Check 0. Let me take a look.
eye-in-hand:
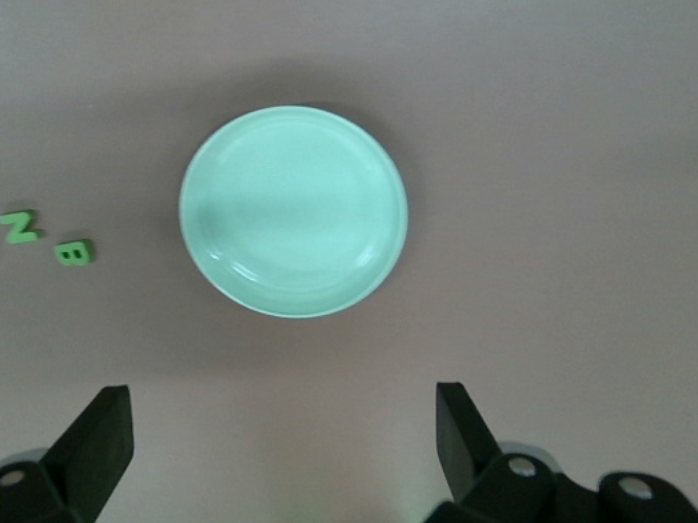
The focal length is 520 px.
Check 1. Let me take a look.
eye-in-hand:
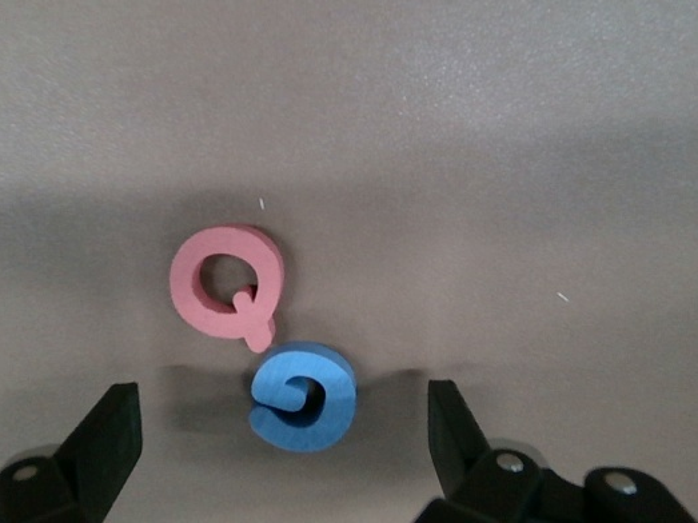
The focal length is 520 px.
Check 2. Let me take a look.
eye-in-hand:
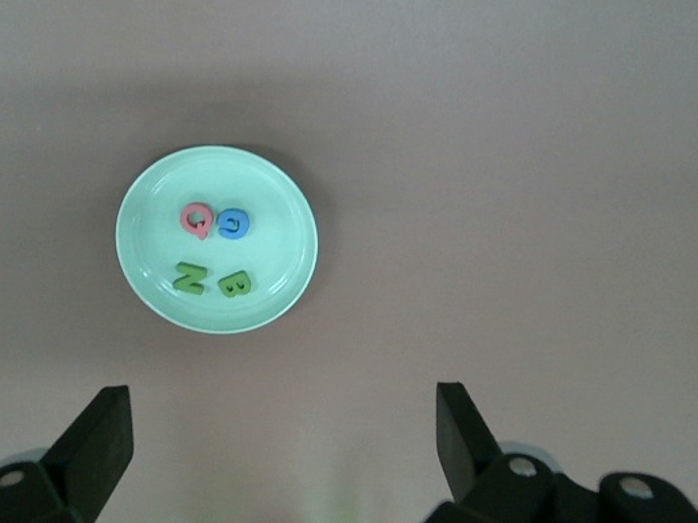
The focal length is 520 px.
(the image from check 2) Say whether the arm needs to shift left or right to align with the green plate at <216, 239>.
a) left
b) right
a) left
